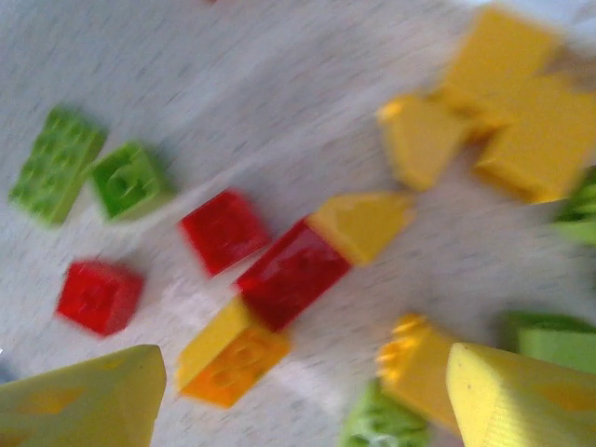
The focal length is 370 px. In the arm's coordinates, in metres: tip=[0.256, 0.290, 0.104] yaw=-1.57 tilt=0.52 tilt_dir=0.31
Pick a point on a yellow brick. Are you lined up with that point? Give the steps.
Yellow brick: pixel (235, 349)
Spot straight below the gripper: (335, 301)
Gap right in the image ≈ -0.042 m
Gap up in the image ≈ -0.017 m
Image right, in the arm's axes = (cos(yaw), sin(yaw)) = (cos(-1.57), sin(-1.57)) = (0.001, -1.000)
Image up, in the arm's axes = (-sin(yaw), cos(yaw)) = (1.000, 0.001)
Move = gap right × image right + gap up × image up = -0.042 × (0.001, -1.000) + (-0.017) × (1.000, 0.001) = (-0.017, 0.042) m
Target = tip + move = (0.256, 0.290) + (-0.017, 0.042) = (0.239, 0.332) m
Distance to move = √((-0.017)² + 0.042²) = 0.045 m
Lined up (within 0.02 m)? 0.045 ≥ 0.02, so no
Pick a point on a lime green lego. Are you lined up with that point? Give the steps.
Lime green lego: pixel (379, 423)
Spot straight below the gripper: (335, 301)
Gap right in the image ≈ 0.021 m
Gap up in the image ≈ -0.051 m
Image right, in the arm's axes = (cos(yaw), sin(yaw)) = (cos(-1.57), sin(-1.57)) = (0.001, -1.000)
Image up, in the arm's axes = (-sin(yaw), cos(yaw)) = (1.000, 0.001)
Move = gap right × image right + gap up × image up = 0.021 × (0.001, -1.000) + (-0.051) × (1.000, 0.001) = (-0.051, -0.021) m
Target = tip + move = (0.256, 0.290) + (-0.051, -0.021) = (0.205, 0.269) m
Distance to move = √((-0.051)² + (-0.021)²) = 0.055 m
Lined up (within 0.02 m)? 0.055 ≥ 0.02, so no
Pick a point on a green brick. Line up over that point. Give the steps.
Green brick: pixel (69, 143)
Spot straight below the gripper: (335, 301)
Gap right in the image ≈ -0.145 m
Gap up in the image ≈ 0.085 m
Image right, in the arm's axes = (cos(yaw), sin(yaw)) = (cos(-1.57), sin(-1.57)) = (0.001, -1.000)
Image up, in the arm's axes = (-sin(yaw), cos(yaw)) = (1.000, 0.001)
Move = gap right × image right + gap up × image up = -0.145 × (0.001, -1.000) + 0.085 × (1.000, 0.001) = (0.085, 0.145) m
Target = tip + move = (0.256, 0.290) + (0.085, 0.145) = (0.341, 0.435) m
Distance to move = √(0.085² + 0.145²) = 0.168 m
Lined up before moving (within 0.02 m)? 0.168 ≥ 0.02, so no
